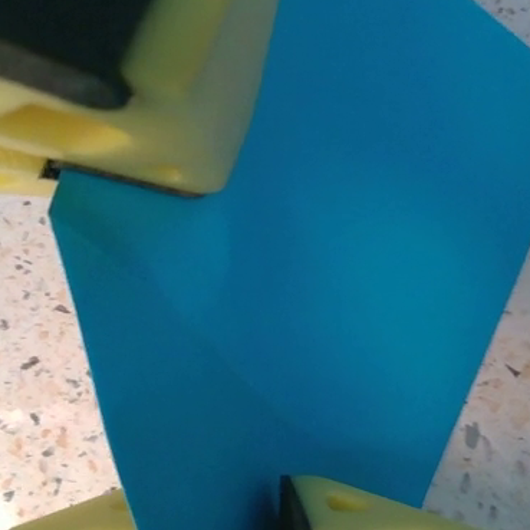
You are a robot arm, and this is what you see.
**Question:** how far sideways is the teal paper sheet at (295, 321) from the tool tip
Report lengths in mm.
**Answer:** 11 right

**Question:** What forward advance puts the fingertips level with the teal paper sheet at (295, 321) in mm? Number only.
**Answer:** 24

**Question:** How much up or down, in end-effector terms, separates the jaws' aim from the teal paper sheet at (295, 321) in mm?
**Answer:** 21 up

